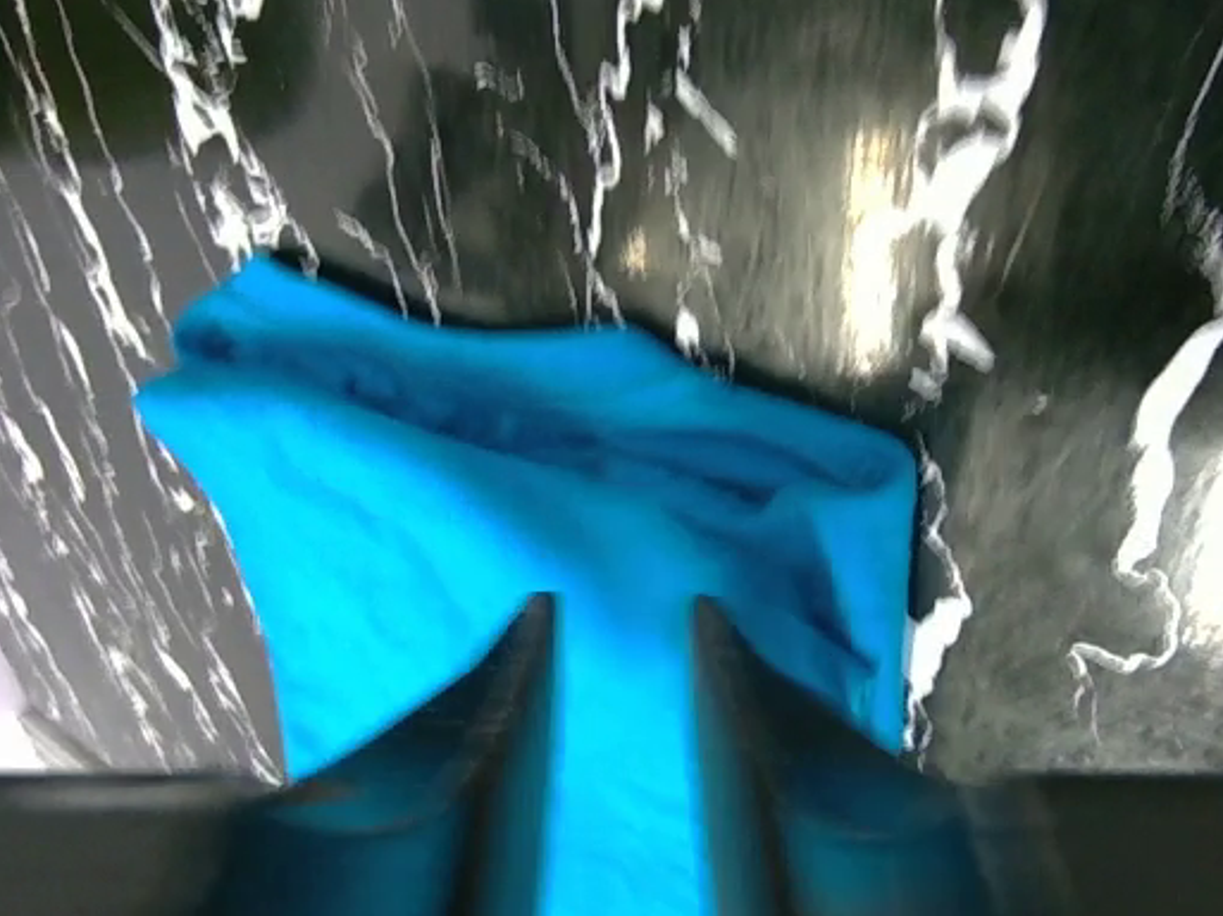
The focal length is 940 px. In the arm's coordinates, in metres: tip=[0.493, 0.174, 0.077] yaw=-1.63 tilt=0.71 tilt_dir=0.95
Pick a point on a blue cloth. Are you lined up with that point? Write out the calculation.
Blue cloth: at (408, 475)
Spot straight below the gripper: (783, 478)
Offset right in the picture ≈ -0.086 m
Offset up in the picture ≈ -0.015 m
Picture right, in the arm's axes = (cos(yaw), sin(yaw)) = (cos(-1.63), sin(-1.63)) = (-0.059, -0.998)
Picture up, in the arm's axes = (-sin(yaw), cos(yaw)) = (0.998, -0.059)
Move = offset right * picture right + offset up * picture up = -0.086 * (-0.059, -0.998) + (-0.015) * (0.998, -0.059) = (-0.010, 0.087) m
Target = tip + move = (0.493, 0.174) + (-0.010, 0.087) = (0.483, 0.261) m
Length of the move = sqrt((-0.010)^2 + 0.087^2) = 0.088 m
Lined up (within 0.02 m)? 0.088 >= 0.02, so no
